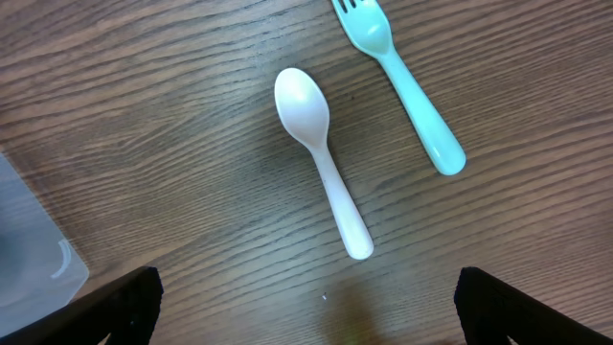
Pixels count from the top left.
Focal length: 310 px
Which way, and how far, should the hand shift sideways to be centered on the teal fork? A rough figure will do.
Approximately 39 mm to the right.
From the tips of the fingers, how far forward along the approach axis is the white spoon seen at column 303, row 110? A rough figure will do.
Close to 129 mm.
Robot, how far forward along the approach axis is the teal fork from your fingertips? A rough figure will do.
Close to 138 mm.
